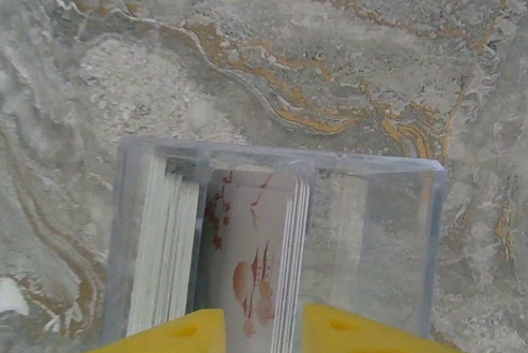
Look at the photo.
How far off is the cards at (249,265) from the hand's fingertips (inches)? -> 1.3 in
